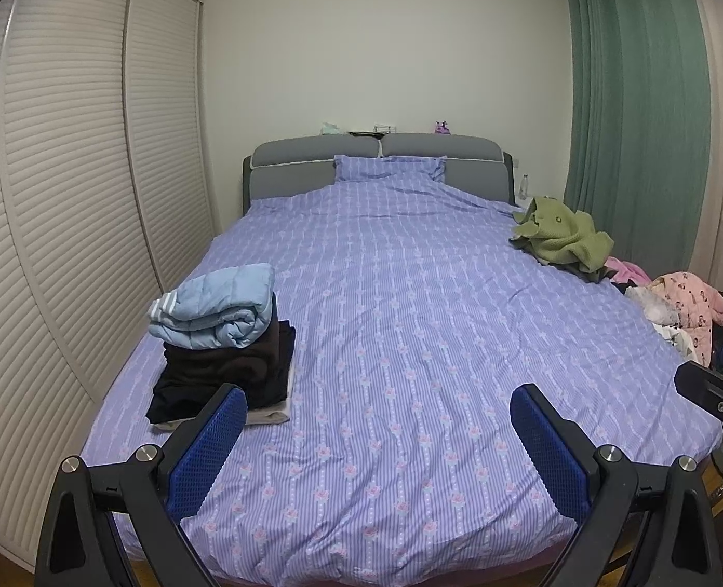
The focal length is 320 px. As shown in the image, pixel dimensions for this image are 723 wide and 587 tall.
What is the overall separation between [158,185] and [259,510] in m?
1.897

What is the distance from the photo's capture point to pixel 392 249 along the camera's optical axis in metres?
1.232

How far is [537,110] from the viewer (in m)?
1.926

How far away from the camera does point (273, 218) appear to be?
1.646 meters

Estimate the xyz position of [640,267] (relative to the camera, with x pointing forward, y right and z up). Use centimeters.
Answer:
(145.4, 176.3, 17.4)

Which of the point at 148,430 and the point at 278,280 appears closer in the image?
the point at 148,430

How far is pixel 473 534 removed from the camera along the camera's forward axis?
38.7cm

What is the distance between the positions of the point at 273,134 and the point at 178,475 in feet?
8.132

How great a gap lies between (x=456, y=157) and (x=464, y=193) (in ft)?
1.289

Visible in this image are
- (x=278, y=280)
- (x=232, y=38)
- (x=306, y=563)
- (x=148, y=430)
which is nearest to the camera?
(x=306, y=563)

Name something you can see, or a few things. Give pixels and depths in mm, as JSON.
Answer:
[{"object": "purple striped cover", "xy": [408, 338], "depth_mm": 789}, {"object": "grey headboard", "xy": [412, 147], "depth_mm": 1980}, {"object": "green garment", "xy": [564, 236], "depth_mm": 1110}, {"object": "light blue padded garment", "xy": [216, 306], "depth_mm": 529}]

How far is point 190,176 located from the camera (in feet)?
6.563

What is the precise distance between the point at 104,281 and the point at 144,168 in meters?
0.703

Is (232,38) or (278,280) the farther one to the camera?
(232,38)

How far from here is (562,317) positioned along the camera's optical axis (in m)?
0.832

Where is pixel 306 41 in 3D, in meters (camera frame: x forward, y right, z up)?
(1.774, -0.430, 1.837)

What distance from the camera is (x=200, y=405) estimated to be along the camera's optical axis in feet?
1.777

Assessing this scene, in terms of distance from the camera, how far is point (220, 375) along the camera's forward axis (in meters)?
0.559
